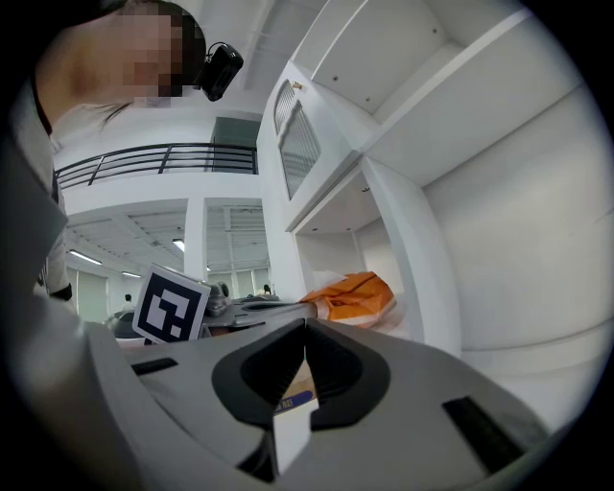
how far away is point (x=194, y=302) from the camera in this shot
Maybe 9.2cm.

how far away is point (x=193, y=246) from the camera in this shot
Maybe 127.5cm.

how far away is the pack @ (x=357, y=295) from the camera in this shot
Maybe 18.1cm.

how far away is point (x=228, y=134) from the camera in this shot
Maybe 264.8cm.

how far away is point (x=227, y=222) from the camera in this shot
Maybe 223.1cm.

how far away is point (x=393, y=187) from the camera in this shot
Maybe 16.9cm.

